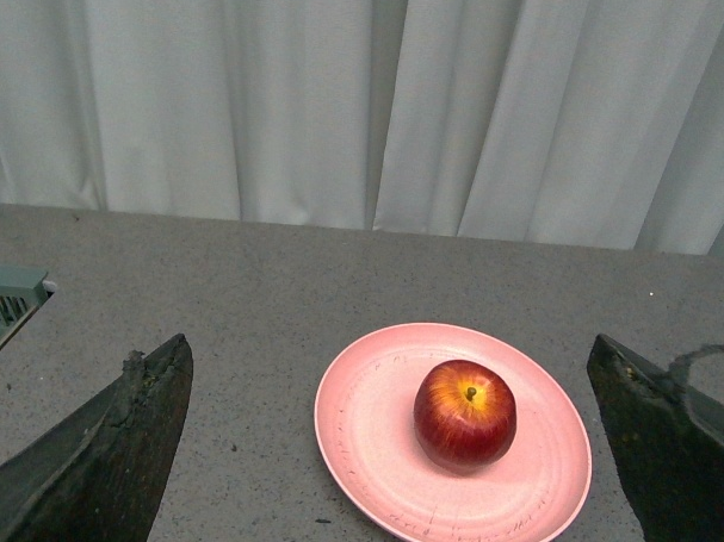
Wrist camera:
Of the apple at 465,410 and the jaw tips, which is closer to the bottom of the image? the apple at 465,410
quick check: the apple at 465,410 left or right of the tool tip right
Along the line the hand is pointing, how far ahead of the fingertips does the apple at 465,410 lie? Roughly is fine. 17 cm
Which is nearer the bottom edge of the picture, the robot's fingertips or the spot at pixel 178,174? the robot's fingertips
